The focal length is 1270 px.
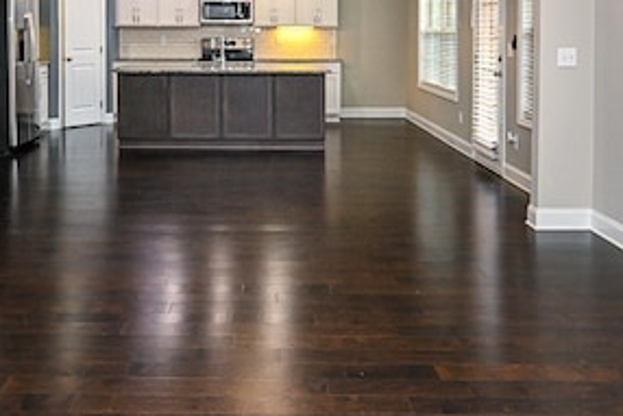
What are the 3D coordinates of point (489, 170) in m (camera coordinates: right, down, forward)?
(1.57, -0.33, 11.41)

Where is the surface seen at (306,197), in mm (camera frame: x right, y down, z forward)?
(-45, -82, 9697)

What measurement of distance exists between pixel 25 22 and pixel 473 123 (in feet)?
16.1

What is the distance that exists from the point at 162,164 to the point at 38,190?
2358 mm

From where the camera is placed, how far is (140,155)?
42.4 ft

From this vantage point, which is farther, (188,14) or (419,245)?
(188,14)

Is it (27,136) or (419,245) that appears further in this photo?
(27,136)

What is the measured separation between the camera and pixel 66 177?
10827mm

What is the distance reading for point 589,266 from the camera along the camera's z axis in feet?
22.6

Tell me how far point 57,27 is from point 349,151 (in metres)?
4.53

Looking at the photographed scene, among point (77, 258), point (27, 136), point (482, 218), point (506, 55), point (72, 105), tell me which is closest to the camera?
point (77, 258)

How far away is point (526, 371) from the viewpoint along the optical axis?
469cm

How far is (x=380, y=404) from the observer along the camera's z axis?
4.24m

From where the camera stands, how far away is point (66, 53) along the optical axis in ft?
51.7

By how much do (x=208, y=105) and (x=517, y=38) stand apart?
13.9 feet

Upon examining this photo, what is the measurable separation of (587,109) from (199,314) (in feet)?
11.8

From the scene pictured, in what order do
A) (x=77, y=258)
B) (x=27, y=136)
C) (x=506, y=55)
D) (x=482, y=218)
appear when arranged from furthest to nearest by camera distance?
(x=27, y=136), (x=506, y=55), (x=482, y=218), (x=77, y=258)

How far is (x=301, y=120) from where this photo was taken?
13.6m

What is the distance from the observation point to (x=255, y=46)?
17516 millimetres

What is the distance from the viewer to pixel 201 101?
44.7 ft

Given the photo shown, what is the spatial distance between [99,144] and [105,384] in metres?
9.70

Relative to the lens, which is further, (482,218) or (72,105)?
(72,105)

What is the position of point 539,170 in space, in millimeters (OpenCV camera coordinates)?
(1446, -234, 8221)
